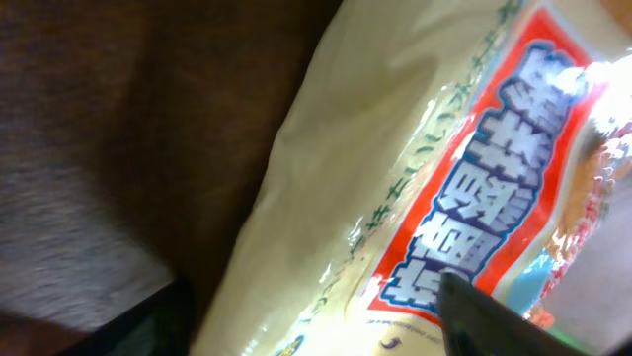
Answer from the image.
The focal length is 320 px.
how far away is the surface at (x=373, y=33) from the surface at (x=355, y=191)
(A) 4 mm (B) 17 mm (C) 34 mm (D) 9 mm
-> C
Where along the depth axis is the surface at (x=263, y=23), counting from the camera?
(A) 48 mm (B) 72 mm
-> B
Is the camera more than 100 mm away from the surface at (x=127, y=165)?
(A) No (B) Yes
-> A
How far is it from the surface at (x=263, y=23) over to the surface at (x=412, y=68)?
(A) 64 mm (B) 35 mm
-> B
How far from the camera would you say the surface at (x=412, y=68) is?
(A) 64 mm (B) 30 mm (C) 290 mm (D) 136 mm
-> A
